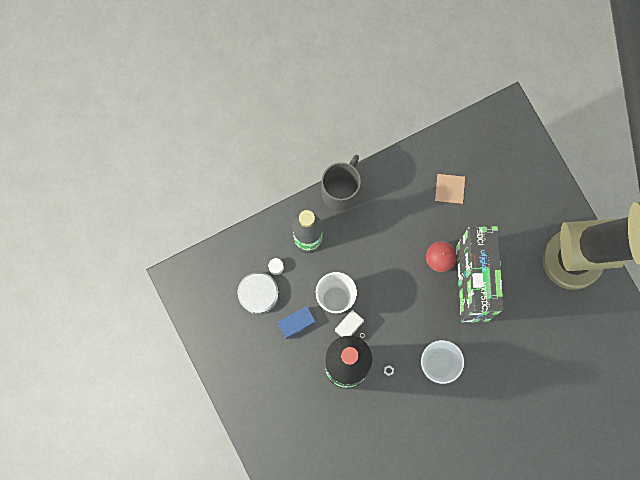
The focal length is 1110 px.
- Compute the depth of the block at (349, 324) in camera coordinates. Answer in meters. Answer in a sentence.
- I'd estimate 2.29 m.
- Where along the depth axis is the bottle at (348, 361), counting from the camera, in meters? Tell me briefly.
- 2.01 m from the camera.
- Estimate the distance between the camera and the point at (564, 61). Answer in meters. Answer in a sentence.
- The point at (564, 61) sits about 3.11 m away.
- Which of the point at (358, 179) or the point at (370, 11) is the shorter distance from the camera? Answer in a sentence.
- Pretty sure it's the point at (358, 179).
